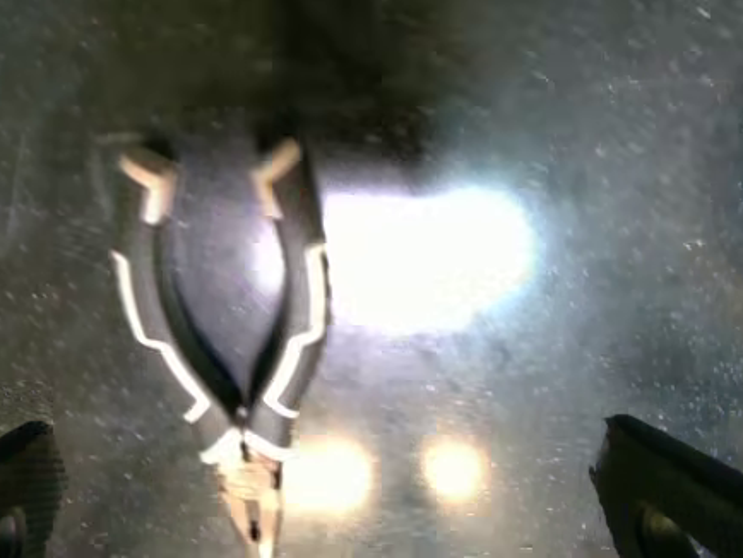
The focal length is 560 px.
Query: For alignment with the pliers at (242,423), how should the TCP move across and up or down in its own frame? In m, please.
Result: left: 0.026 metres / down: 0.047 metres
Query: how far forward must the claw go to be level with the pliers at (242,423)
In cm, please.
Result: 5.5 centimetres
